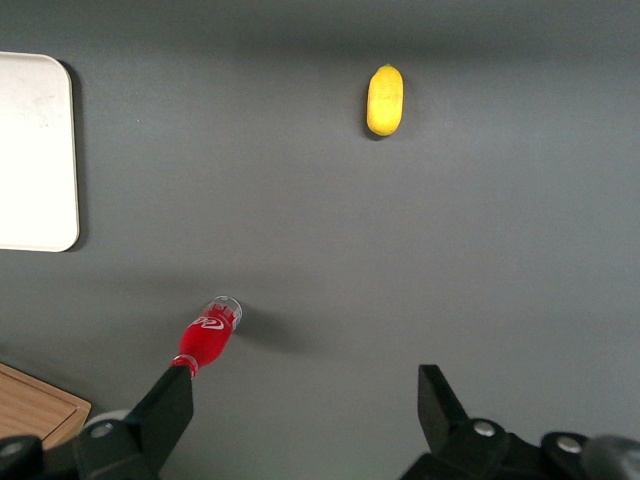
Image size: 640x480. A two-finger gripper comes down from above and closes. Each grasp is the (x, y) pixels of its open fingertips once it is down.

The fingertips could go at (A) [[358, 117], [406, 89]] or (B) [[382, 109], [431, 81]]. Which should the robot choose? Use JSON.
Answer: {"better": "A", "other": "finger_hits_object"}

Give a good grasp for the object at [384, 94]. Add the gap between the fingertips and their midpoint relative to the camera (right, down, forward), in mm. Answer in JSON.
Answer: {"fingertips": [[359, 101], [406, 103]], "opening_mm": 64, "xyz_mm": [78, -186, 518]}

